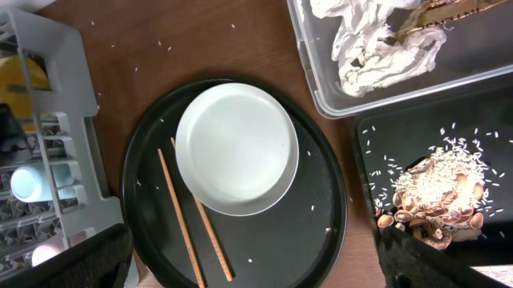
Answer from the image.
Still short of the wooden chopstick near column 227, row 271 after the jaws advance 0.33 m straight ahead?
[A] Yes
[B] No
B

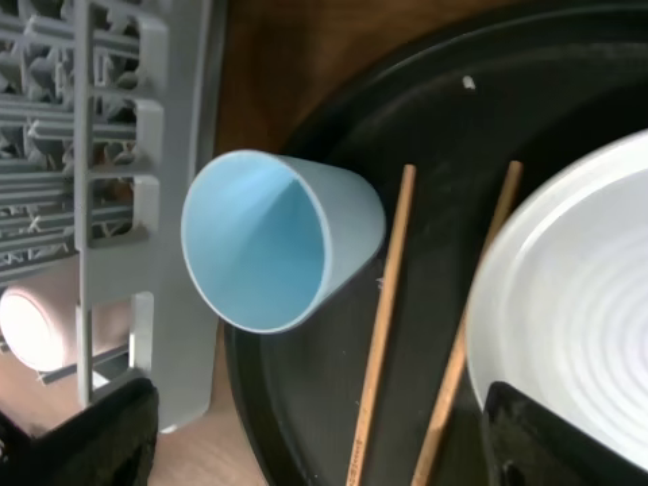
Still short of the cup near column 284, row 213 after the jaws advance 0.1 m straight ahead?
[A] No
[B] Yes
B

